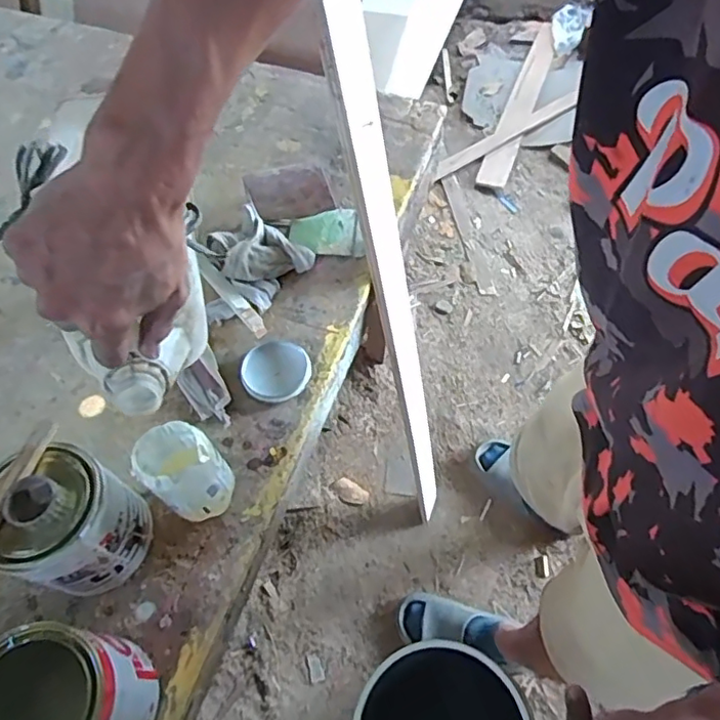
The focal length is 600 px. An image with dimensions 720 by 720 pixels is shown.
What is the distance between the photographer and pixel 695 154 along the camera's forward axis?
0.851 feet

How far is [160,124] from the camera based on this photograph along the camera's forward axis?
13.69 inches

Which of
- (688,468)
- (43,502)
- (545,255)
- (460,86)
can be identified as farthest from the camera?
(460,86)

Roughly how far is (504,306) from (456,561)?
706mm

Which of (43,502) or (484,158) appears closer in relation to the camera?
(43,502)

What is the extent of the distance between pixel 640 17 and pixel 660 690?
63.6 cm

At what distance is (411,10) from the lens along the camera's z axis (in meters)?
2.133

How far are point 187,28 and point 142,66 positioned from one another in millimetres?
33

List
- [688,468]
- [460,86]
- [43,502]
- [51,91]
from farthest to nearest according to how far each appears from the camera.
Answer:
1. [460,86]
2. [51,91]
3. [43,502]
4. [688,468]

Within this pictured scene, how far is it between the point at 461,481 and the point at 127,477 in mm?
994

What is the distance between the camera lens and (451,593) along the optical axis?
1379 mm

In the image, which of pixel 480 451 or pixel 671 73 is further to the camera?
pixel 480 451

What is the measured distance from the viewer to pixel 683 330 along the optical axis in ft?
1.095

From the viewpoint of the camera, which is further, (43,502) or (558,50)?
(558,50)

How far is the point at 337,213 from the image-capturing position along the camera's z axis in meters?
0.805

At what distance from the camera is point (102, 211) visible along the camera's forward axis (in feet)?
1.175

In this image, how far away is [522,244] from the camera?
1771mm

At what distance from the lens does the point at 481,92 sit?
6.718 feet

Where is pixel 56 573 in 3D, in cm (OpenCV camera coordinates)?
(-25.0, 17.6, 50.2)

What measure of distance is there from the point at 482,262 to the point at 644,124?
145.3 centimetres

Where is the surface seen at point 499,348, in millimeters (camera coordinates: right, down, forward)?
(387, -31, 1635)

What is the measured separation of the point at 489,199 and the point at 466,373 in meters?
0.597

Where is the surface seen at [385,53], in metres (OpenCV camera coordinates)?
(0.097, -1.131, 2.187)
